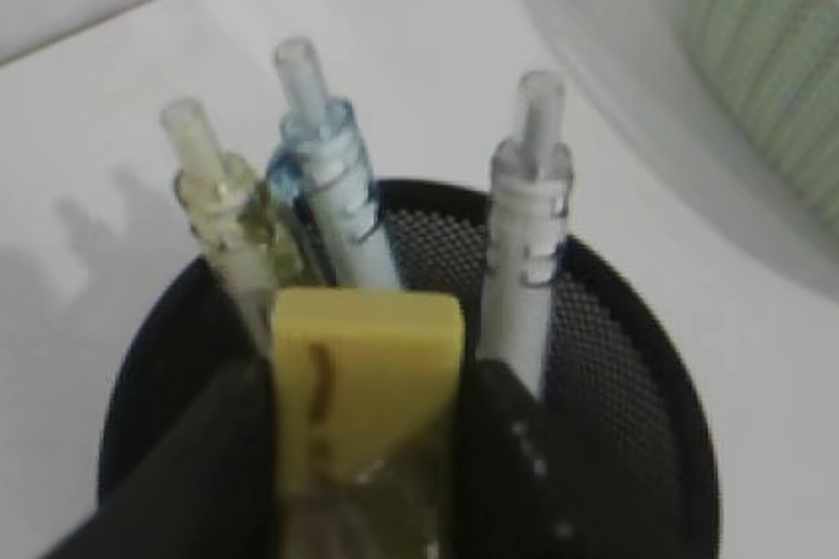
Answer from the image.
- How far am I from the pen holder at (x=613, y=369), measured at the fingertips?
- 4 cm
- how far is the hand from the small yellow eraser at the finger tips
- 2 cm
